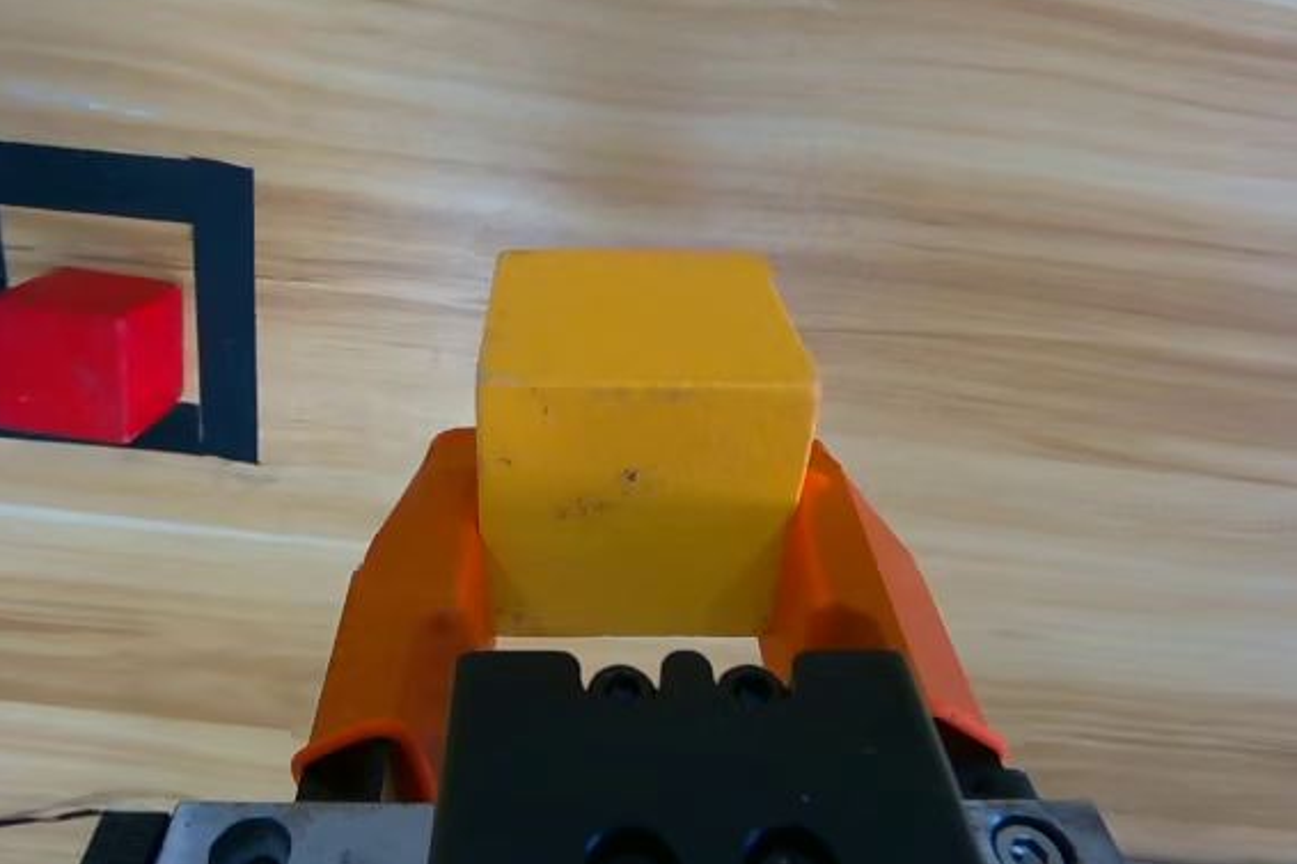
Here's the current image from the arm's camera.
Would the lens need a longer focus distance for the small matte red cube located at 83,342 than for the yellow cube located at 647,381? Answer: Yes.
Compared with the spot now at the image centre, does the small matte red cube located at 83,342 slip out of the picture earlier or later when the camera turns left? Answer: Later.
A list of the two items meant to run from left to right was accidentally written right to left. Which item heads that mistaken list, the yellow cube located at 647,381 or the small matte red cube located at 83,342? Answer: The yellow cube.
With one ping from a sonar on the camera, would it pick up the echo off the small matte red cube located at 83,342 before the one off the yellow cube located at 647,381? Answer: No.
